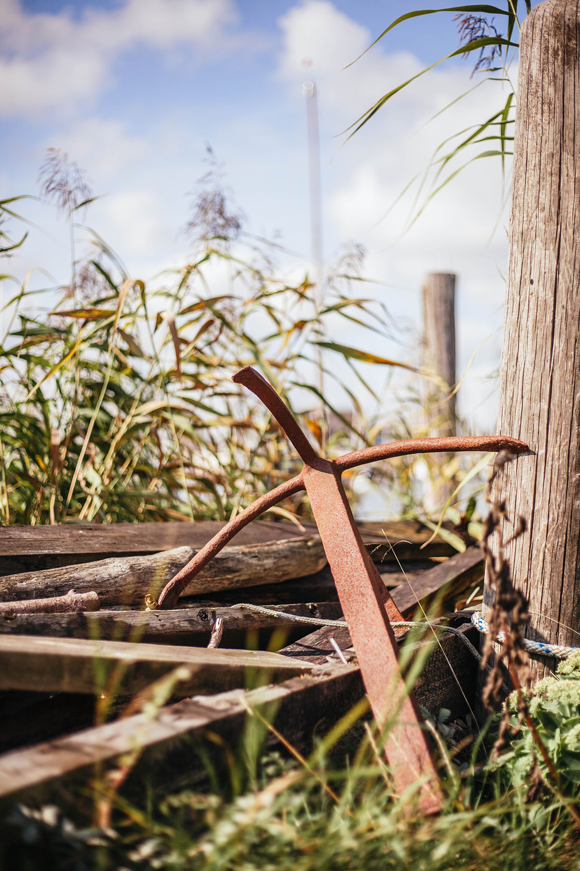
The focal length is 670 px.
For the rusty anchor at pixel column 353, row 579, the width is 60.1 cm.
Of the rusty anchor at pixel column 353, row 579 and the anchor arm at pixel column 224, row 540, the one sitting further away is the anchor arm.
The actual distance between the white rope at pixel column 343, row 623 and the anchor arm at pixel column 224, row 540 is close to 25.9 cm.
